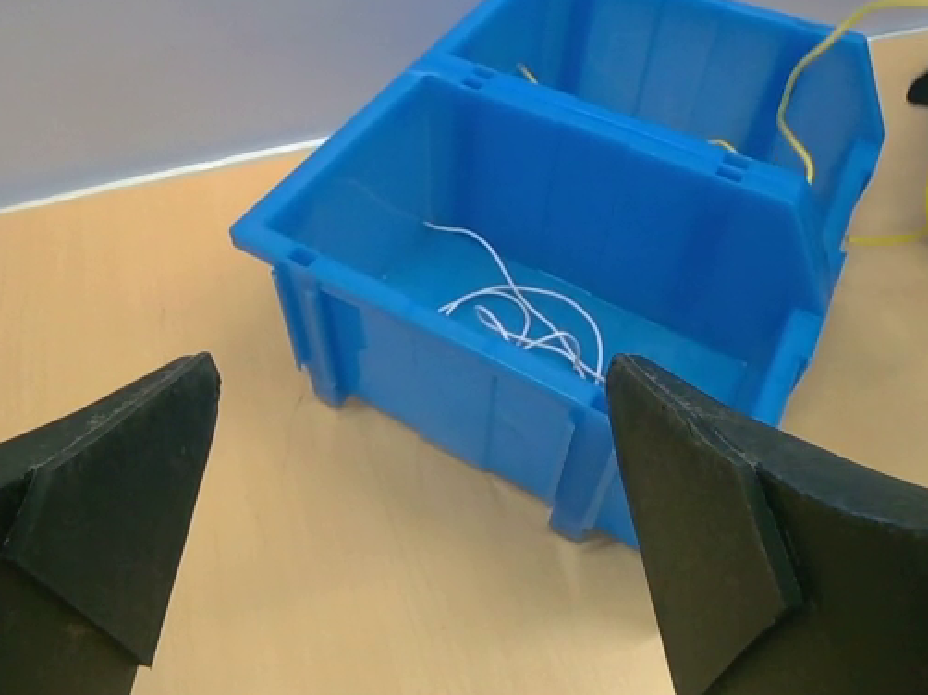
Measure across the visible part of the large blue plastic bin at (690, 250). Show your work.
Physical size ~ 23.7 cm
Edge pixels: (318, 151), (782, 409)
Size in the image = sqrt((782 - 318)**2 + (409 - 151)**2) = 531 px
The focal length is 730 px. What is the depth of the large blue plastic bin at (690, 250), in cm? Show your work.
Depth = focal length * physical size / size in the image = 730 * 23.7 / 531 = 32.6 cm
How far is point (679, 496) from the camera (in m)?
0.110
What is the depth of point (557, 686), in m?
0.294
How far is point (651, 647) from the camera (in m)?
0.303
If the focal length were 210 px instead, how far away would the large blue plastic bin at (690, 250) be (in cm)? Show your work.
Depth = focal length * physical size / size in the image = 210 * 23.7 / 531 = 9.4 cm
